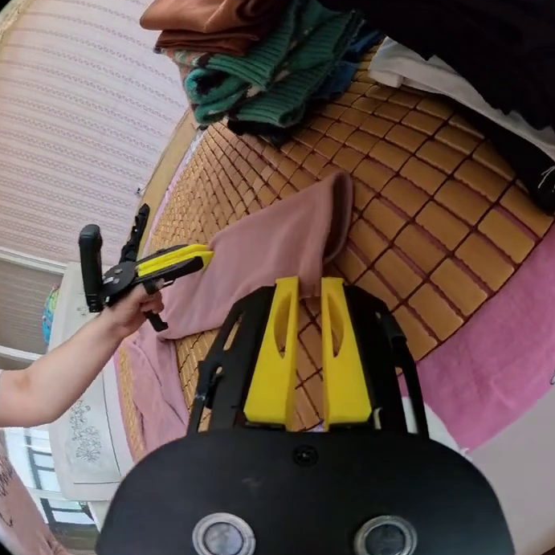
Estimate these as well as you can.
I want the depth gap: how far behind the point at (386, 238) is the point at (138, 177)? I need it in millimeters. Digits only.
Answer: 1319
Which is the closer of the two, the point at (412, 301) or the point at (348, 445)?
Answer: point at (348, 445)
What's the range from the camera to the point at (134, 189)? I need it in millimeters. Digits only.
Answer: 1531
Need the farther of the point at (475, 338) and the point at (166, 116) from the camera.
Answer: point at (166, 116)
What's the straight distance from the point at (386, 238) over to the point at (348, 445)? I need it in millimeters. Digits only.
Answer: 146
